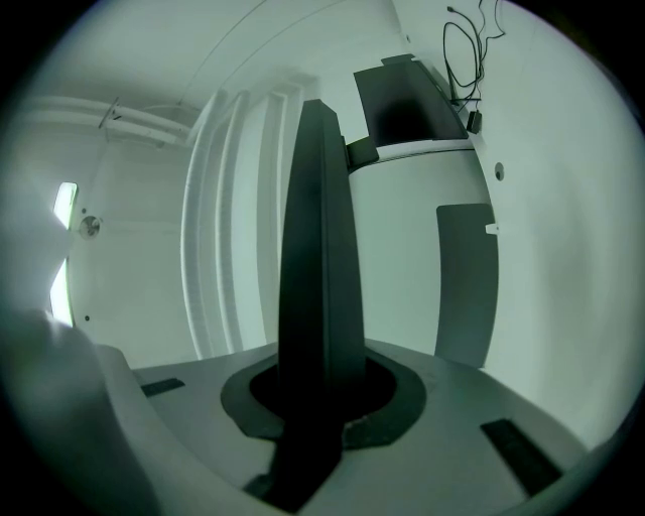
Q1. what is distance of the surface at (x=221, y=289) to the camera
A1. 78.6 centimeters

Q2. depth from camera for the surface at (x=230, y=250)
A2. 84.5 centimeters

Q3. How far is the surface at (x=237, y=347) from me, looking through this camera?
A3. 83.5 centimeters

Q4. depth check: the surface at (x=446, y=296) vs the surface at (x=266, y=299), which is farther
A4. The surface at (x=266, y=299)

Q5. distance camera the surface at (x=442, y=291)
A5. 50.3 centimeters

Q6. How far is the surface at (x=237, y=347) to the surface at (x=446, y=296)?
A6. 117.8 centimeters

Q7. What depth does the camera see the surface at (x=452, y=260) at?
A7. 48.6 centimeters

